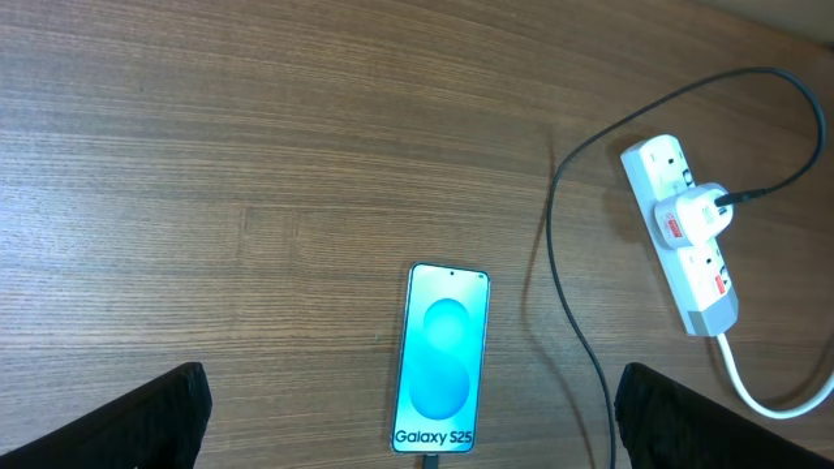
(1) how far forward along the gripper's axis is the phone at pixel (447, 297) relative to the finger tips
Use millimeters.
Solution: 215 mm along the approach axis.
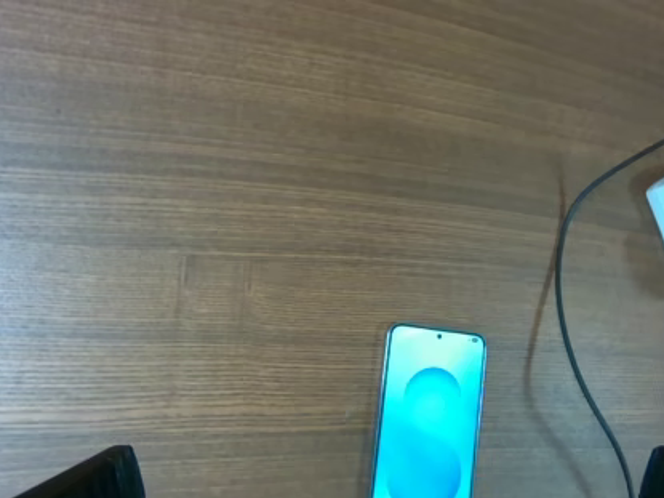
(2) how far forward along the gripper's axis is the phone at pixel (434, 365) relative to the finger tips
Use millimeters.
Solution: 215 mm along the approach axis.
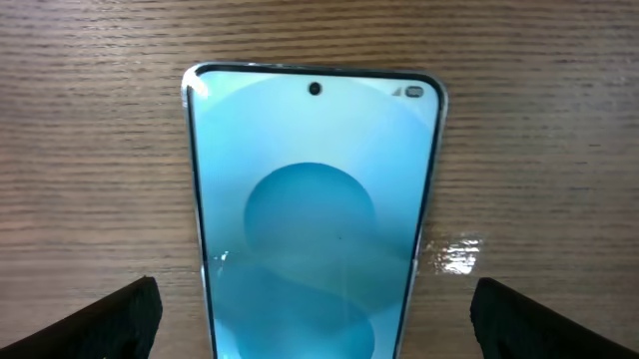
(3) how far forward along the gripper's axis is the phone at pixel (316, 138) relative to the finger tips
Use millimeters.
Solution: 16 mm along the approach axis.
